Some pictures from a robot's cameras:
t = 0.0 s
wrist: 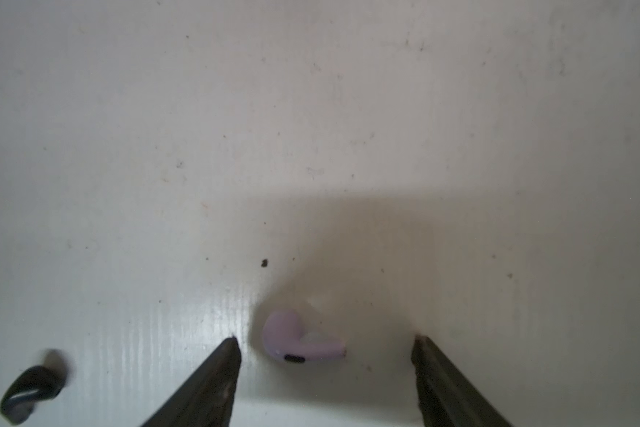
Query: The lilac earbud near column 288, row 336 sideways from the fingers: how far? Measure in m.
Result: 0.014 metres to the left
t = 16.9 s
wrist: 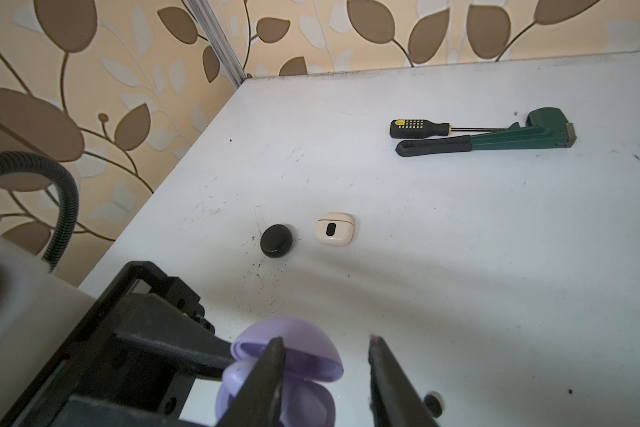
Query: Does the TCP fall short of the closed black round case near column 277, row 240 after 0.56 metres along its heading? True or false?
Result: False
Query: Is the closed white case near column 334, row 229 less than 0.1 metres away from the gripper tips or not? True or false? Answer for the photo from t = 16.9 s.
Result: False
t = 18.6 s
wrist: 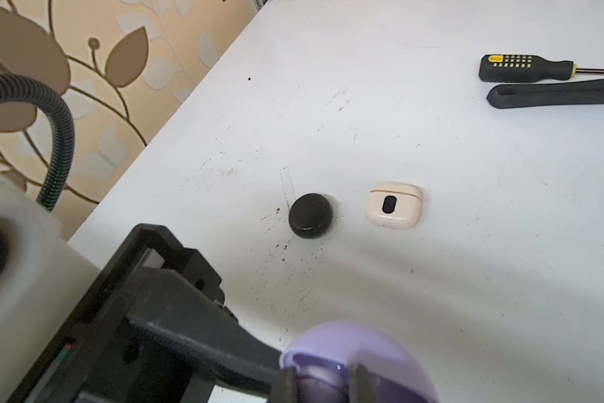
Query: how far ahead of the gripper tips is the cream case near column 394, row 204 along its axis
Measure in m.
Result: 0.231 metres
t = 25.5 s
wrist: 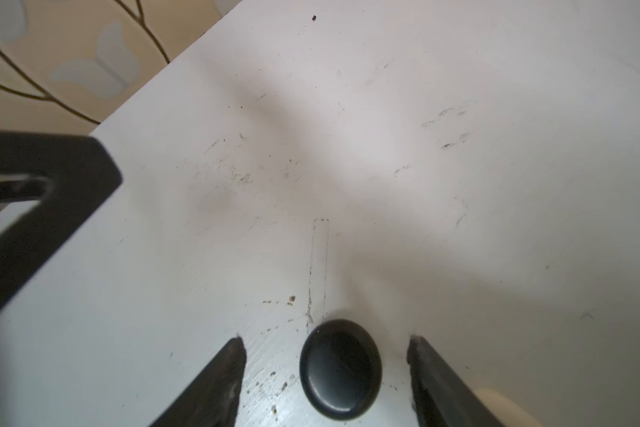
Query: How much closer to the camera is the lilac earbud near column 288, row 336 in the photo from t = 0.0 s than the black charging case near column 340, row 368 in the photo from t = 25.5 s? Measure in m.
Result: 0.039 metres
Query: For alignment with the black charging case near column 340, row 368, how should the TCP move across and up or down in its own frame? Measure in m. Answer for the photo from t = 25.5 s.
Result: 0.010 metres to the right, then 0.051 metres down
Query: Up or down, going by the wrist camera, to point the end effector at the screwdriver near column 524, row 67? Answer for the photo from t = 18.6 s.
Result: Up
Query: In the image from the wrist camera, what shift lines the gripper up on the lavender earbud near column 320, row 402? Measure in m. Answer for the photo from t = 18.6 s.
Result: 0.001 metres to the right, then 0.004 metres down
